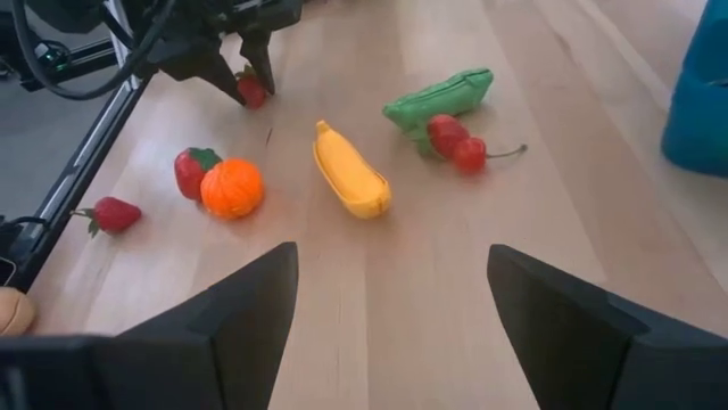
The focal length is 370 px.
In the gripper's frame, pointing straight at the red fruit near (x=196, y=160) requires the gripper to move down.
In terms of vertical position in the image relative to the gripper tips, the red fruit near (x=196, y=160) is further up.
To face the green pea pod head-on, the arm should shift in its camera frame up.
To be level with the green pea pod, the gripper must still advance 21.8 centimeters.
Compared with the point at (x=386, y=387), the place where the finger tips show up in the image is higher.
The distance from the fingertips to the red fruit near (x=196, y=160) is 27.7 centimeters.
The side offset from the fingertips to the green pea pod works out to 6.0 centimeters to the right.
